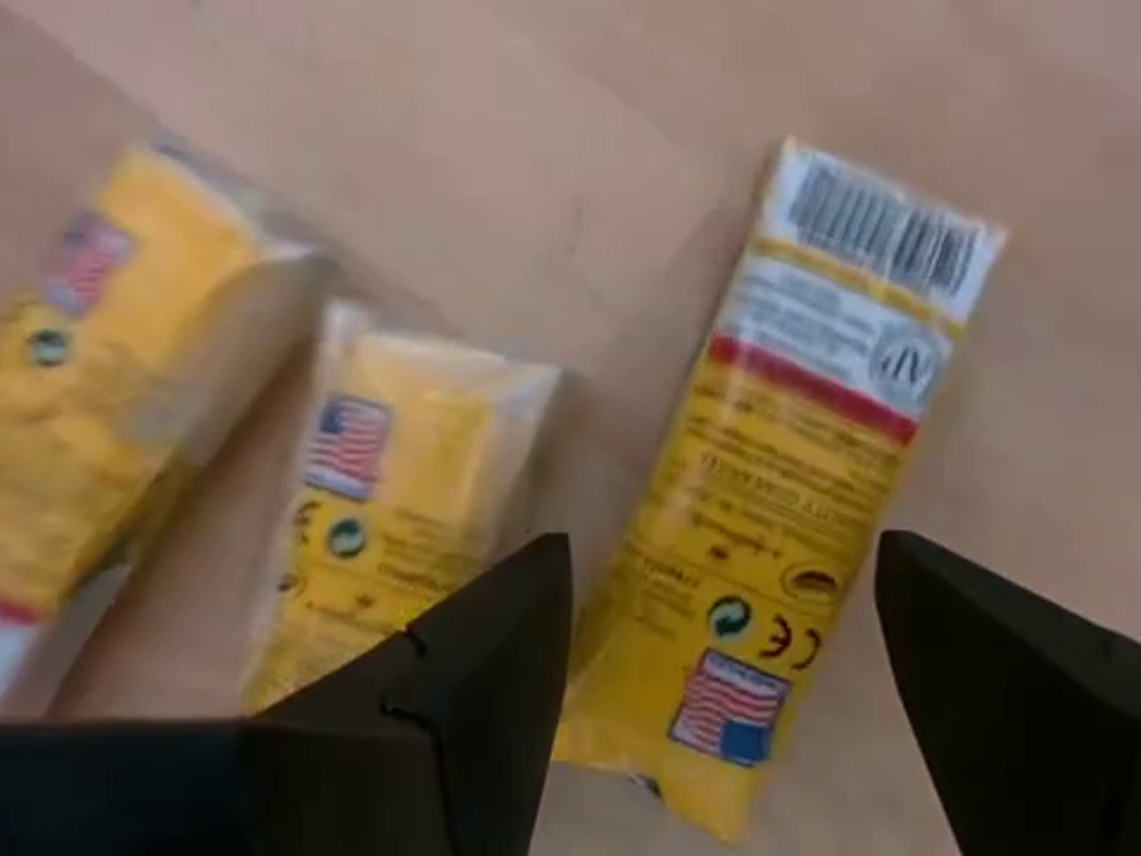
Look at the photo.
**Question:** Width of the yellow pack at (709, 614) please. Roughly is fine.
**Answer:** Approximately 30 mm.

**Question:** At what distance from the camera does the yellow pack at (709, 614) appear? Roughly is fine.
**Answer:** Approximately 102 mm.

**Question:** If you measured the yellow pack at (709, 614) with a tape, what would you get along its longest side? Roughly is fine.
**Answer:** Approximately 86 mm.

